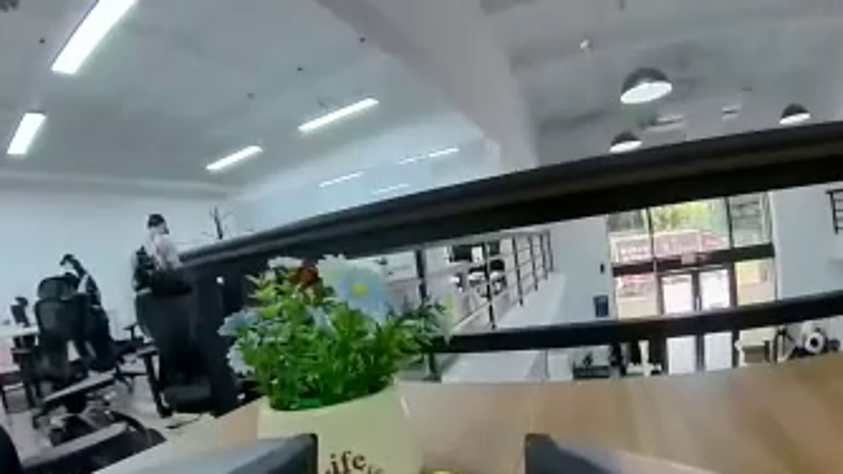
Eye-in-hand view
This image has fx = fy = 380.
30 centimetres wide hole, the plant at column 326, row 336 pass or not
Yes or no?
yes
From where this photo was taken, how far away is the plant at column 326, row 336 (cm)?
25.4
